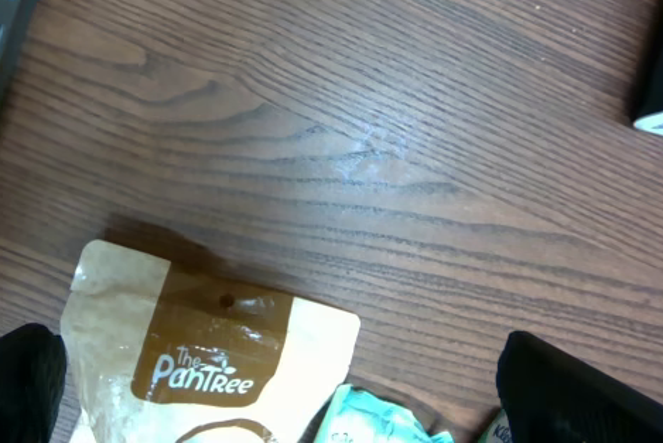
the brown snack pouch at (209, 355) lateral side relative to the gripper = left
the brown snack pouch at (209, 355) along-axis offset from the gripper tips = 9.7 cm
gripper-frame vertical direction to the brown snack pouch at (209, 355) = down
